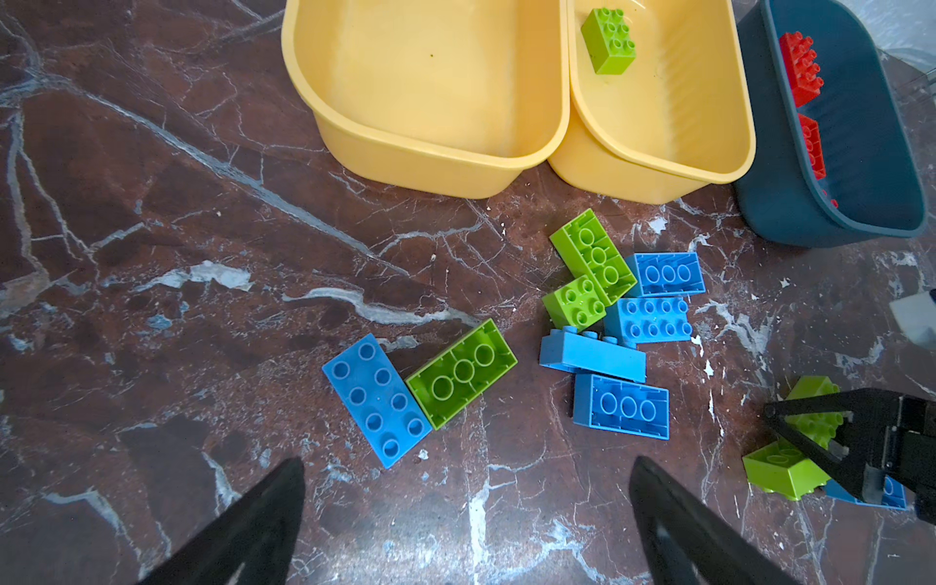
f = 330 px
Operator: Suppose the lime green brick at 606,33 stays put and the gripper edges left from the camera's view. Does the gap between them shrink?
Robot: No.
Operator: If a fog effect that thickens with distance were added to this image, which of the blue brick at 368,384 or the lime green brick at 606,33 would stay more clearly visible?
Robot: The blue brick.
Operator: Moving rightward in the image from the blue brick at 368,384, is the gripper heading away from or toward the lime green brick at 606,33?
Robot: Toward.
